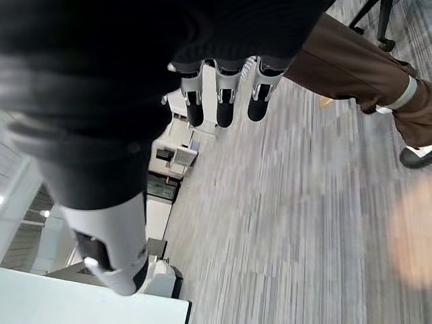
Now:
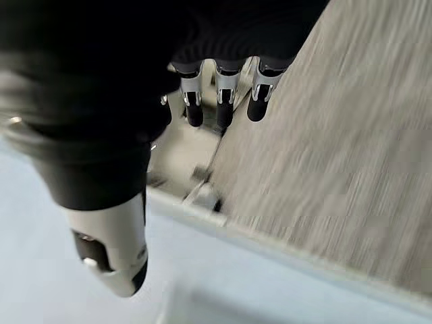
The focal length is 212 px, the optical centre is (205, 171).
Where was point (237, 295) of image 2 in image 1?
out of view
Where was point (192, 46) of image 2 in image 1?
on the gripper
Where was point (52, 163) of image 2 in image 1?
on the gripper
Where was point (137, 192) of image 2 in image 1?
on the gripper
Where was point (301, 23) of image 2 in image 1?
on the gripper
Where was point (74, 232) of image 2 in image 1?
on the gripper
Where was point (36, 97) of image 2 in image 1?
on the gripper
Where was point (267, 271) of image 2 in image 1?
out of view
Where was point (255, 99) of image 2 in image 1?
on the gripper
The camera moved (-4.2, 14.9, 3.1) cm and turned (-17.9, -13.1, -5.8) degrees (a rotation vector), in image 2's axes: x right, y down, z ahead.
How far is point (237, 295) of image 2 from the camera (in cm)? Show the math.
Match in image 1: out of view, so can't triangulate
Depth ≈ 43.8 cm
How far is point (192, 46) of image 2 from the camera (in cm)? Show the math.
Match in image 1: it moves with the camera, so can't triangulate
Depth ≈ 6.7 cm
